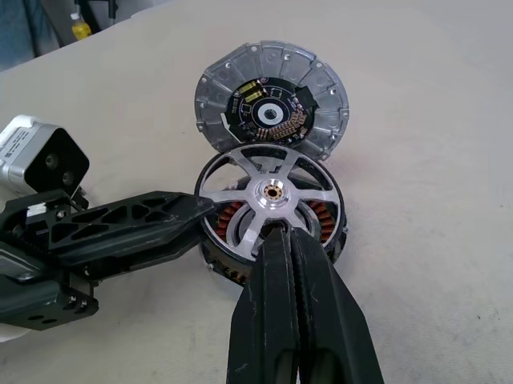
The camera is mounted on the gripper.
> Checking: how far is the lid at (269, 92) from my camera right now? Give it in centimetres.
18.0
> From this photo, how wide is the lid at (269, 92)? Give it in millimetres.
86
